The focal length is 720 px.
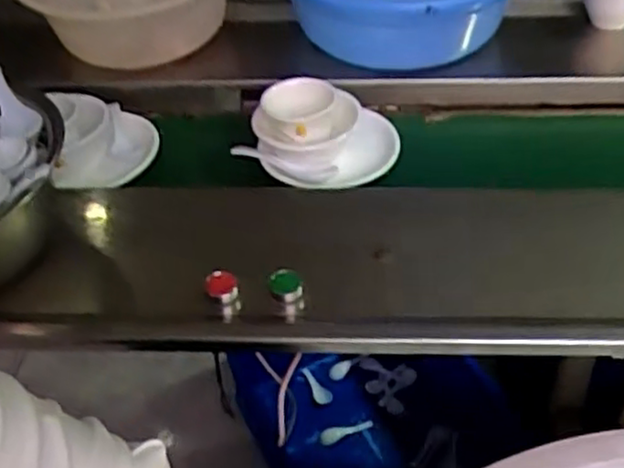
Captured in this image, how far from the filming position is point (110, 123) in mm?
812

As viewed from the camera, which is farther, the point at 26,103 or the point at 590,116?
the point at 590,116

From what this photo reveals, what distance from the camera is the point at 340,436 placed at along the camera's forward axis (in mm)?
1487

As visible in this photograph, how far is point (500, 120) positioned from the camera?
823mm

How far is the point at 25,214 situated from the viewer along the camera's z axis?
624 millimetres

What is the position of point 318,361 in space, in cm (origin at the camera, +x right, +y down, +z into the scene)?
(1.5, 28.4, 161.1)

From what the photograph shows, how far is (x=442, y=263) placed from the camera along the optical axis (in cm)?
60.6

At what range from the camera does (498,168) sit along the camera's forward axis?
0.84 metres

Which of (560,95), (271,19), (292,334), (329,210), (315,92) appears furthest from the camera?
(271,19)

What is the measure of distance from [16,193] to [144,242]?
12.1 cm

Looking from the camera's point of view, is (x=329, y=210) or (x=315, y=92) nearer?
(x=329, y=210)

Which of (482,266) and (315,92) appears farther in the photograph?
(315,92)

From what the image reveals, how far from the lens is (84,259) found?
65.4cm

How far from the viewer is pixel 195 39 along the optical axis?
876 millimetres

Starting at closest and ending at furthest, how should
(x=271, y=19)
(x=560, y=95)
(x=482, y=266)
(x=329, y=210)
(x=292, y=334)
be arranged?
(x=292, y=334) < (x=482, y=266) < (x=329, y=210) < (x=560, y=95) < (x=271, y=19)

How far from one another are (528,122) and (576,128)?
0.05 metres

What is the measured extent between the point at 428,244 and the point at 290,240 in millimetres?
120

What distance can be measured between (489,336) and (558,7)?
22.39 inches

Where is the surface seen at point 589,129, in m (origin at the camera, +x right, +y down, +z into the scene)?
(0.313, -0.118, 0.797)

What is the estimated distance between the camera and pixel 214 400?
1.37m

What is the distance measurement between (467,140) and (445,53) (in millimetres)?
110

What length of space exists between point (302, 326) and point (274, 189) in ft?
0.64

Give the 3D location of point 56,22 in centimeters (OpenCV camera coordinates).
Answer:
(-29.7, -24.6, 85.7)
